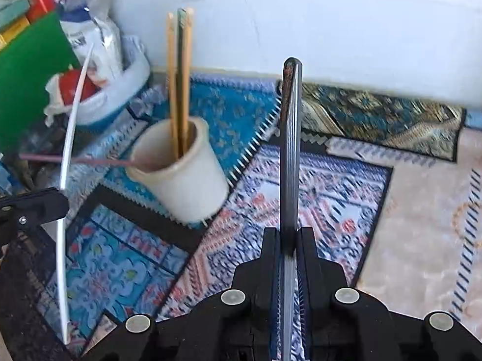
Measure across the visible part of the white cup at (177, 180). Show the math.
Real size ≈ 12.4 cm
Opposite edges: (158, 122), (192, 223)
Size in pixels = √((192 − 158)² + (223 − 122)²) = 107 px
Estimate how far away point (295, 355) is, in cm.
23.1
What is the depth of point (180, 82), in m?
0.311
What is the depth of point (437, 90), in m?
0.327
